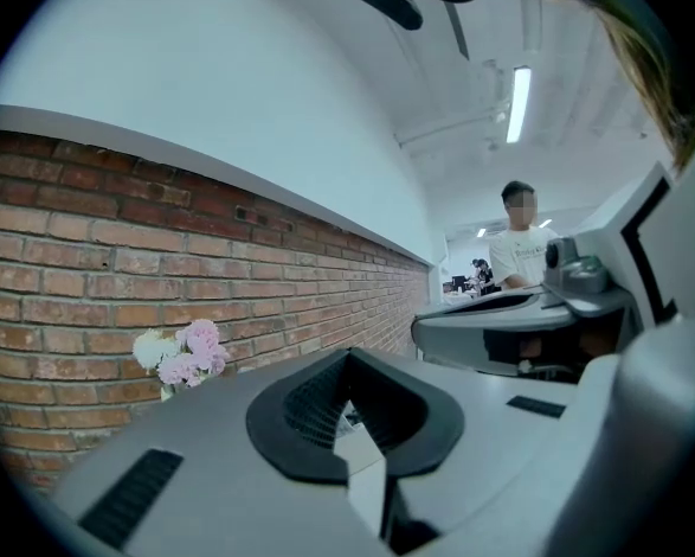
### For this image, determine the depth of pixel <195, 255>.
0.37 meters

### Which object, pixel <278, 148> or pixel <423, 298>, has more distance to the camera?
pixel <423, 298>

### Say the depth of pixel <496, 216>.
2.49 meters

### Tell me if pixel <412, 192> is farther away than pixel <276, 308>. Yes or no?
yes

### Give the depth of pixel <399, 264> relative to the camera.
1.66 meters

